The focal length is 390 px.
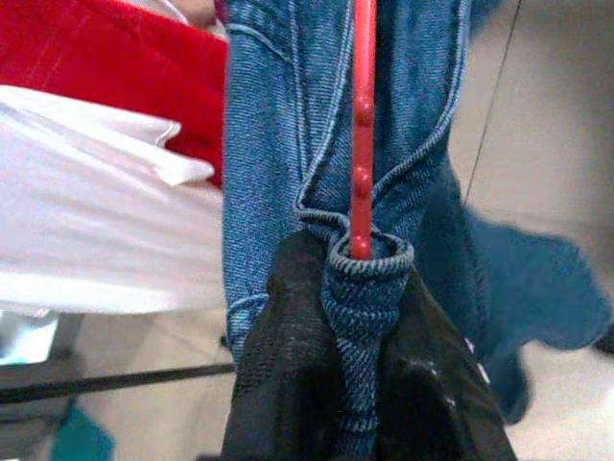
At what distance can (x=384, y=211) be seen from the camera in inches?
3.84

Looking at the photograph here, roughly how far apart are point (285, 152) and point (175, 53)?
0.438 meters

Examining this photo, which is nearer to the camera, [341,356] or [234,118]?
[341,356]

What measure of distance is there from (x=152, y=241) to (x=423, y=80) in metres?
0.618

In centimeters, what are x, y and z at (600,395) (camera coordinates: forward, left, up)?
(61.9, -46.8, -26.2)

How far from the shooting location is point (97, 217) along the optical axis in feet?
1.780

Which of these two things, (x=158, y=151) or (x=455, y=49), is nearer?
(x=455, y=49)

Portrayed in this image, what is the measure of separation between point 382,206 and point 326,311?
0.144 ft

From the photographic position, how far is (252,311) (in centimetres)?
9.5

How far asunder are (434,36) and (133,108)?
470 mm

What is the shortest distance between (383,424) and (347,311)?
19 millimetres

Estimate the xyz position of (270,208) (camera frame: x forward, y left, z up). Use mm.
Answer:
(104, 11, 6)

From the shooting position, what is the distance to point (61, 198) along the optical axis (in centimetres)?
48.6

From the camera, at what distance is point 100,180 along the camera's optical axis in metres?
0.480

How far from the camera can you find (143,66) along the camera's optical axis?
0.454 metres

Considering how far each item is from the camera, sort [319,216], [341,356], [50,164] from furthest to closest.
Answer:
[50,164], [319,216], [341,356]

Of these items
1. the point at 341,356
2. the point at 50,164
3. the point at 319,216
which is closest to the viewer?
the point at 341,356

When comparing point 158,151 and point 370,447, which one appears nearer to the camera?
point 370,447

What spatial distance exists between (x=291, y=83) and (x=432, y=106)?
4.1 centimetres

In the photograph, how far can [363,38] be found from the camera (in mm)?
65

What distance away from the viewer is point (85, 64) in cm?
42.1

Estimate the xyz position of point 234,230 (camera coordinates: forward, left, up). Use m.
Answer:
(0.104, 0.020, 0.001)

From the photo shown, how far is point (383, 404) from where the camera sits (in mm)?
60
